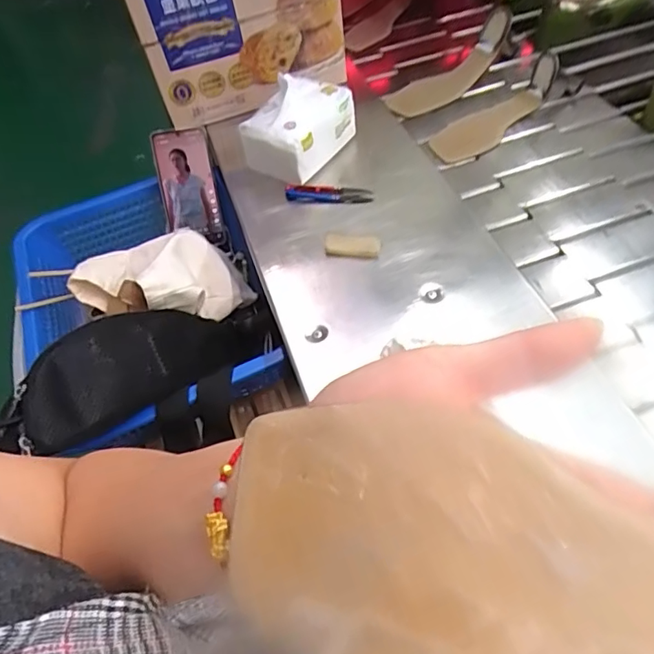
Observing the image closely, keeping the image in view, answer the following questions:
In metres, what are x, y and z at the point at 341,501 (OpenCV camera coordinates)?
(0.004, 0.051, 0.151)

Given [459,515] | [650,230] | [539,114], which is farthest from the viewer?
[539,114]

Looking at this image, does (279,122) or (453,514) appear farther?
(279,122)

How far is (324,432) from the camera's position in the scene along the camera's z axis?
0.161 metres

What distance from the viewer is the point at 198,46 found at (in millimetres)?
689

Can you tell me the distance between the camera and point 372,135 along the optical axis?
734 millimetres

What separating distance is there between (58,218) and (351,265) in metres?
0.473

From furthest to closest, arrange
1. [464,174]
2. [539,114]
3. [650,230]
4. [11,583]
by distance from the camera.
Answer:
[539,114] > [464,174] > [650,230] > [11,583]

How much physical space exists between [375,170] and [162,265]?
0.295 meters

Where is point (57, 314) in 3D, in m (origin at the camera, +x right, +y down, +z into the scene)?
(-0.349, -0.016, 0.665)

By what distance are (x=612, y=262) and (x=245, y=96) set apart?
0.548 m

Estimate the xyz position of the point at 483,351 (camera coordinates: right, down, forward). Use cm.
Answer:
(5.2, 0.8, 16.9)

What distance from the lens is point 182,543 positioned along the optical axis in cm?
20.1

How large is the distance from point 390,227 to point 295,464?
46.4 centimetres

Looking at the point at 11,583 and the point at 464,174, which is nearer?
the point at 11,583

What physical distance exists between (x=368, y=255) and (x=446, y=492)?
42.7 cm

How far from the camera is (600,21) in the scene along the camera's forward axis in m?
0.867

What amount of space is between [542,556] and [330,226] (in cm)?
49.7

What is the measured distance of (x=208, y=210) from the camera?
755mm

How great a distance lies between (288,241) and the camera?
588mm

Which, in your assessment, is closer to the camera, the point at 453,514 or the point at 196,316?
the point at 453,514

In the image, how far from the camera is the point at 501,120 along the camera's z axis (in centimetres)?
75.5

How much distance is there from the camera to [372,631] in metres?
0.133
